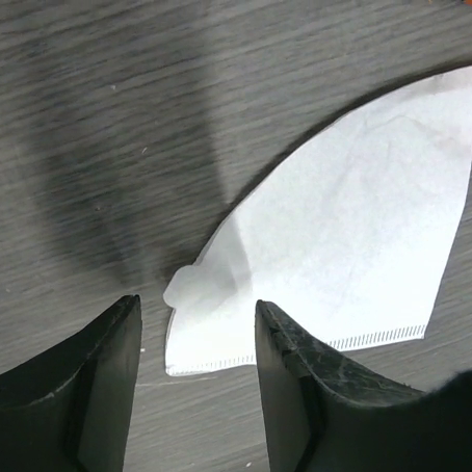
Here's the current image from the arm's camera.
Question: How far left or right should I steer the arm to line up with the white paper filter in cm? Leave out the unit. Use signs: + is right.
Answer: 4.9

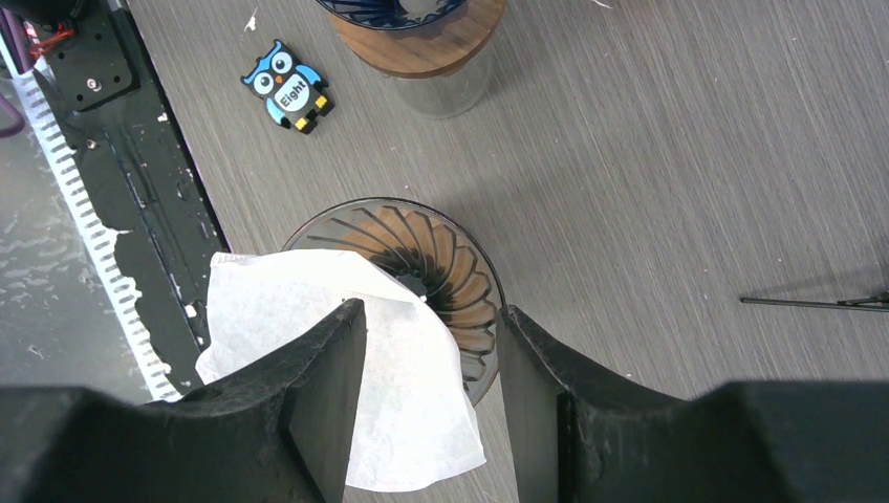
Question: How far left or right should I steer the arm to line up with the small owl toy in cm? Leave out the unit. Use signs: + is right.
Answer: -12.7

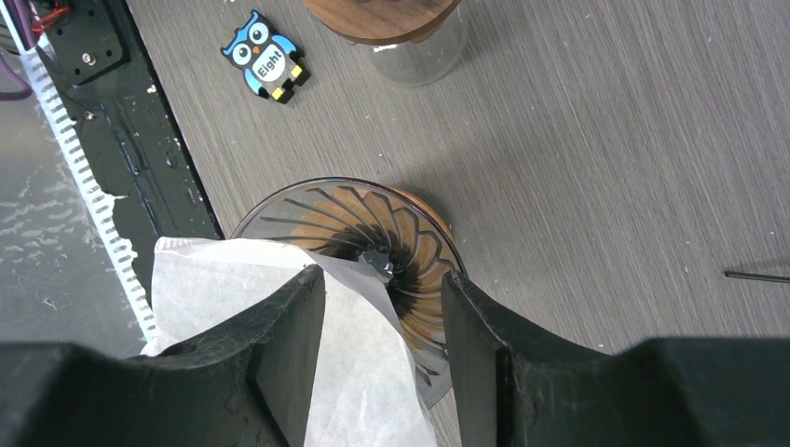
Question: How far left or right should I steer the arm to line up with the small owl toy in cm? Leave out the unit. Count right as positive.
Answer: -10.5

